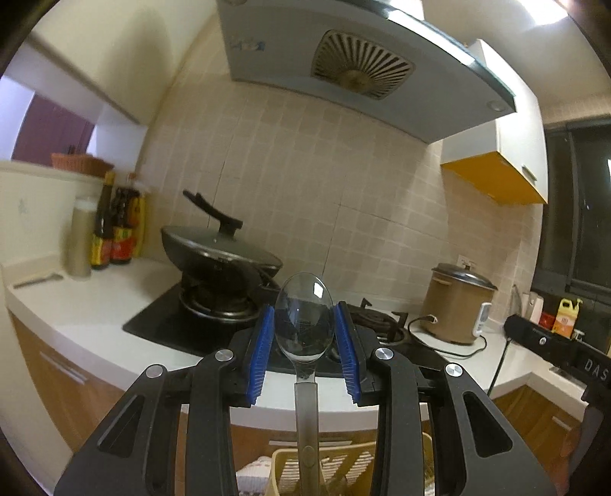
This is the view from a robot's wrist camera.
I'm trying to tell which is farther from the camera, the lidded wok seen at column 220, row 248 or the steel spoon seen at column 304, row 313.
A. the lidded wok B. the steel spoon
A. the lidded wok
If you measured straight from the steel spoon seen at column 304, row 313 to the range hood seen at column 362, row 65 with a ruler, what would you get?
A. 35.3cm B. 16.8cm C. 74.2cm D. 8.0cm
C. 74.2cm
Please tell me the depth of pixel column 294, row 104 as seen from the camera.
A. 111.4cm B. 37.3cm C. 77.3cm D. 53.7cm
C. 77.3cm
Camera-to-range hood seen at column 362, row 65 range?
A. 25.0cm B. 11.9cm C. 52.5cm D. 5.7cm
C. 52.5cm
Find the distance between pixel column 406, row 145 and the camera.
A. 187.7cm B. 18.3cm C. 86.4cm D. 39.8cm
C. 86.4cm
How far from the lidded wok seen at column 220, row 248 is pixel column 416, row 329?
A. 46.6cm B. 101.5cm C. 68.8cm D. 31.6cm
C. 68.8cm
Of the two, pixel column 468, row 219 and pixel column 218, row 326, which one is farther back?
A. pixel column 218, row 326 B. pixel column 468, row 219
B. pixel column 468, row 219
